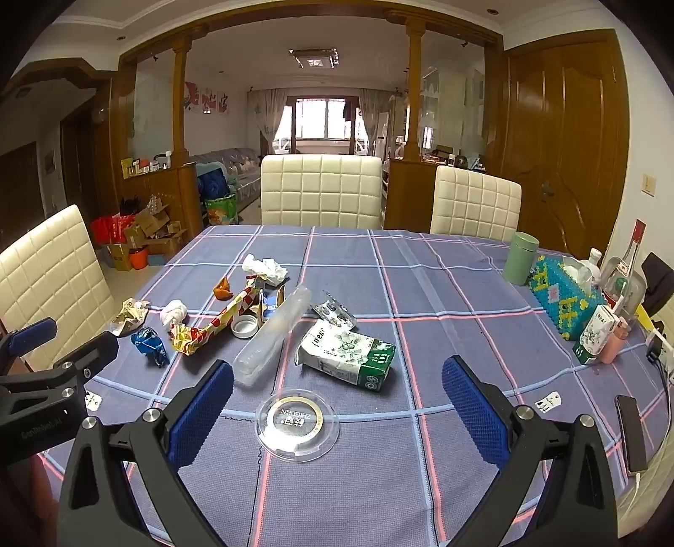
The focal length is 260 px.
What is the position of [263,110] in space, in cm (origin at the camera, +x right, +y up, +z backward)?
(-171.0, 412.1, -485.9)

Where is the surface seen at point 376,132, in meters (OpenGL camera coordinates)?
(0.925, 3.530, -5.140)

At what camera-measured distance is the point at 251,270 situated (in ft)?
1.475

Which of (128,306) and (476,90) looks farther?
(476,90)

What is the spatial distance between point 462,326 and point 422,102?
246.4 cm

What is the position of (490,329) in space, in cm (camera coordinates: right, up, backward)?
(26.2, -7.3, -38.0)

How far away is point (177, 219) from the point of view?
2.126 m

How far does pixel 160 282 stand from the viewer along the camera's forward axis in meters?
0.457

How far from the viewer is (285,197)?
2.665 ft

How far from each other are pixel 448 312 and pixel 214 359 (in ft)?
1.230

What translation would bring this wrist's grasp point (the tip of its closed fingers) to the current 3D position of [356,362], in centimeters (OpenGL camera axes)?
(2.1, -4.6, -14.7)

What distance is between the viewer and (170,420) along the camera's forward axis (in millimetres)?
65

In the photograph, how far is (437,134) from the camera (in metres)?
2.217

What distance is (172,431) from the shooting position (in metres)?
0.061

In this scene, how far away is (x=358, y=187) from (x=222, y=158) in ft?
14.038

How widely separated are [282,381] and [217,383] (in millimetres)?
213

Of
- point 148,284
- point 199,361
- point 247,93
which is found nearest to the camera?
point 199,361

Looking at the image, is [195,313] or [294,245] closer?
[195,313]

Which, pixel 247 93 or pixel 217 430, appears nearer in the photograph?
pixel 217 430

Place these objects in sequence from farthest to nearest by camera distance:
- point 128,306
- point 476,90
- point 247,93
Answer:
point 247,93, point 476,90, point 128,306

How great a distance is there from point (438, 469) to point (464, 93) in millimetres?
3180

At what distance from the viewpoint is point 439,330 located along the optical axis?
1.250 ft

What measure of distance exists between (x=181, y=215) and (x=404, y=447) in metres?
2.594

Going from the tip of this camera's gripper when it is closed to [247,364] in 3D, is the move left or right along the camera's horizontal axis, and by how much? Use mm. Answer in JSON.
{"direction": "left", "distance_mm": 97}

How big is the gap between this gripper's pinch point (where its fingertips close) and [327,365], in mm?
168

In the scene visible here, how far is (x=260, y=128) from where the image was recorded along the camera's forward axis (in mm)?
5088

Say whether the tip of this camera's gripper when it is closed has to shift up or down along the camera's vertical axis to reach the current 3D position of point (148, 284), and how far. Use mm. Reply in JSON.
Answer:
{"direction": "up", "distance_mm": 41}
